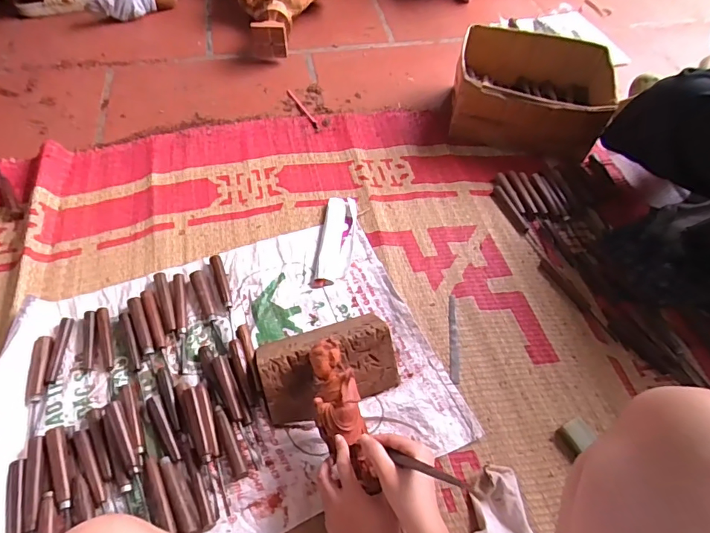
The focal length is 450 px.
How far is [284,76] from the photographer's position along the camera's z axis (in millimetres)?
1154

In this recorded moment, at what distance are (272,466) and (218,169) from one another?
0.62 metres

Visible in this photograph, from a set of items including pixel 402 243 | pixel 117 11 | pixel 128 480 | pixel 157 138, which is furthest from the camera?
pixel 117 11

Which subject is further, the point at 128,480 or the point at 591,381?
the point at 591,381

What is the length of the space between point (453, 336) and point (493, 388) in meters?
0.10

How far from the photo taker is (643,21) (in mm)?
1295

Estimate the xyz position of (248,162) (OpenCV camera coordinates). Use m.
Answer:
(-0.233, -0.226, 0.972)

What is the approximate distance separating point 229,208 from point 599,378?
743 mm

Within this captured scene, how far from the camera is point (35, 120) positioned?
1.03m

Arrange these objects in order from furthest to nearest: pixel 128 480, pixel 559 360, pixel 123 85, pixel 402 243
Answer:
pixel 123 85, pixel 402 243, pixel 559 360, pixel 128 480

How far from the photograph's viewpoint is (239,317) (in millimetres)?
767

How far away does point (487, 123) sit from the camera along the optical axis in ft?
3.11

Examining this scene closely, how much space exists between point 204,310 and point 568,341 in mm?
632

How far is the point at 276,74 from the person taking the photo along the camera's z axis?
1.16 metres

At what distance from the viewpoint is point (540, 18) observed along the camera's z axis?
4.236 ft

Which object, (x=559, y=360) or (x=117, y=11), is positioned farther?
(x=117, y=11)

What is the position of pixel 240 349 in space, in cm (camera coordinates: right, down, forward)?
(-18.4, 13.3, 71.3)

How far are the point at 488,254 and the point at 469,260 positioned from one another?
4.2 centimetres

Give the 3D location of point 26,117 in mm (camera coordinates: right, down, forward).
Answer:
(-763, -347, 1036)

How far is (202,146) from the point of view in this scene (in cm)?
99.9

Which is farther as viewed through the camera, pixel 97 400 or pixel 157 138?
pixel 157 138

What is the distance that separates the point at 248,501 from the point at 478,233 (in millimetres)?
620

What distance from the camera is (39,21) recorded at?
4.088ft
